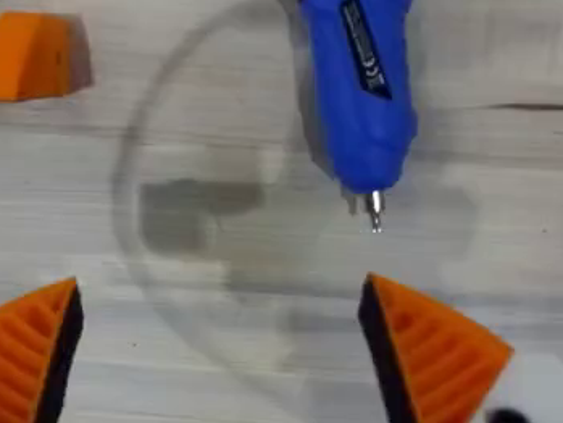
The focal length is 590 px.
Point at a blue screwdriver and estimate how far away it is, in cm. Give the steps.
Pixel: (354, 13)
Opposite edges: (319, 110), (411, 108)
Size in the image = √((411 - 319)² + (110 - 108)²) = 92 px
Actual size ≈ 4.5 cm
Distance = focal length · actual size / size in the image = 590 · 4.5 / 92 = 28.9 cm
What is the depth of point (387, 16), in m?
0.280
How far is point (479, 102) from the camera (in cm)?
32.8
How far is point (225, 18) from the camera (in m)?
0.319
